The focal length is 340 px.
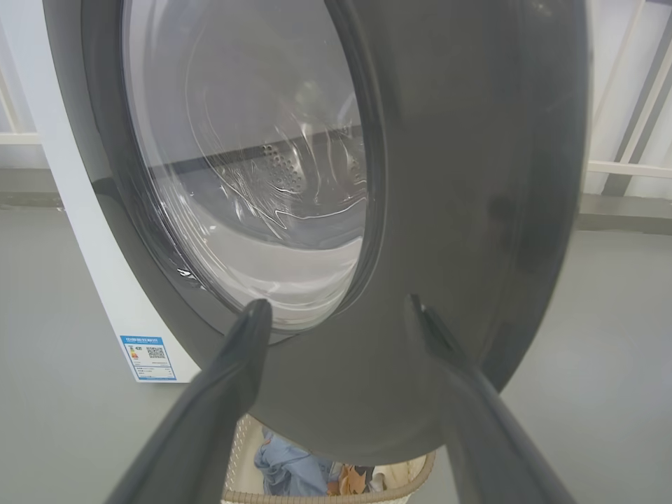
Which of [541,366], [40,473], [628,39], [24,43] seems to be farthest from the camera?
[628,39]

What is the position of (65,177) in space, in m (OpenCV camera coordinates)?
(-0.320, -0.088, 0.407)

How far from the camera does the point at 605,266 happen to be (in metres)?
1.036

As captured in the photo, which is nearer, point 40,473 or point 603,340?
point 40,473

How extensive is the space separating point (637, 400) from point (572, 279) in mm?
423

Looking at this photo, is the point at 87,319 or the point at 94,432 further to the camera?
the point at 87,319

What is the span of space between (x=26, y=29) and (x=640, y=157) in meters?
1.778

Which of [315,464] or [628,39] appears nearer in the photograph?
[315,464]

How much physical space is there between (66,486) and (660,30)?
1.902 metres

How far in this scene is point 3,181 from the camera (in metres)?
1.242

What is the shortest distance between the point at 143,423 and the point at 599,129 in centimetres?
163.2

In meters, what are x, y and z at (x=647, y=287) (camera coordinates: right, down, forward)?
(0.901, 0.103, 0.941)

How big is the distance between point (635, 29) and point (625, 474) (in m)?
1.340

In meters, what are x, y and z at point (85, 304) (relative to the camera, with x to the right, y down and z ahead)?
(-0.575, 0.123, 0.797)

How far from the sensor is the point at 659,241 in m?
1.189

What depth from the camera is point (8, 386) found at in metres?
0.605

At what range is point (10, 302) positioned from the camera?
2.627 feet

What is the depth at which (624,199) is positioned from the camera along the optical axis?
138.5cm

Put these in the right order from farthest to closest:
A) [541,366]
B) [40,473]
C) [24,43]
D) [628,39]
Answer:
[628,39] → [541,366] → [40,473] → [24,43]

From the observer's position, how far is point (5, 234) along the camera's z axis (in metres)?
1.062

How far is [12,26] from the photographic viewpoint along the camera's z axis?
32.3 centimetres

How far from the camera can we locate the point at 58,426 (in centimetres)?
54.6

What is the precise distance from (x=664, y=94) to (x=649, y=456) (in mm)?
1279
